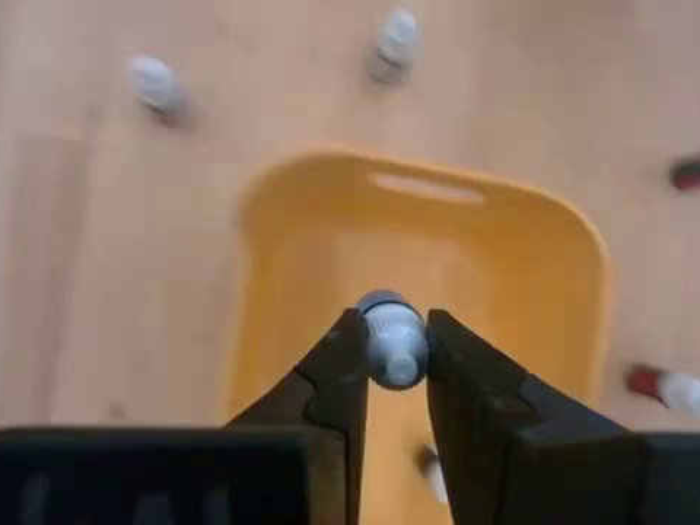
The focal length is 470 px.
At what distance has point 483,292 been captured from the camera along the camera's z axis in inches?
9.81

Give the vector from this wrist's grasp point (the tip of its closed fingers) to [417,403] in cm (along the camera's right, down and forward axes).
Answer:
(2.3, 5.4, 13.4)

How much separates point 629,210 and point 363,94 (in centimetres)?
16.5

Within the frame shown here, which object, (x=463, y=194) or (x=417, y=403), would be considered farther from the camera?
(x=417, y=403)

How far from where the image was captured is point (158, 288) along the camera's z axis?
0.231 m

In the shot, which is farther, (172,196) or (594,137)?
(594,137)

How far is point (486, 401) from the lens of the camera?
7.1cm

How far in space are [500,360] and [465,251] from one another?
175 millimetres

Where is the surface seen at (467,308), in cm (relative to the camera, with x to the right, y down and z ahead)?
(6.2, 2.4, 24.8)

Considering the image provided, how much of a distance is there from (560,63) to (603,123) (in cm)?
4.2

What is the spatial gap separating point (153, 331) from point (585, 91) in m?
0.269

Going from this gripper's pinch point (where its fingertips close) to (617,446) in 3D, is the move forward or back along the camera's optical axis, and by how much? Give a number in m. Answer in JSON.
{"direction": "back", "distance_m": 0.065}

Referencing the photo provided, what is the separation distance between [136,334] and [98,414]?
42 mm

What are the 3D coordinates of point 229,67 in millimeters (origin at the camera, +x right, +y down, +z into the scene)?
(-61, -99, 239)

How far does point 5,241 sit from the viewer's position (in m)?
0.226

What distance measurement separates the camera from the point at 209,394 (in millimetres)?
231

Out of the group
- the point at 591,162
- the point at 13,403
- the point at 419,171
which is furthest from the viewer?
the point at 591,162

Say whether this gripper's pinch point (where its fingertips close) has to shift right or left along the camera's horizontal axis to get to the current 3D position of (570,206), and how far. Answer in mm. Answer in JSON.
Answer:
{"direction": "right", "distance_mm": 72}

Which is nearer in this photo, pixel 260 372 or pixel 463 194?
pixel 463 194

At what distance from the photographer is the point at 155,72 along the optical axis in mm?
198

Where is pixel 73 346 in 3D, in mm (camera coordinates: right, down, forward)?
(-133, 40, 225)

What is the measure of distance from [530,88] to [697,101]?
10.8 centimetres

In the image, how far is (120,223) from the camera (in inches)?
9.18

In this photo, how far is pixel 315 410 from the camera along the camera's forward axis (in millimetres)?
62

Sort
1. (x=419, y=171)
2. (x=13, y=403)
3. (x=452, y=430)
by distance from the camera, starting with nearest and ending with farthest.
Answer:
(x=452, y=430), (x=419, y=171), (x=13, y=403)

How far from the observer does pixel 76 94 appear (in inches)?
9.28

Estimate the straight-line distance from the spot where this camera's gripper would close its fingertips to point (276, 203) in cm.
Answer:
11.4
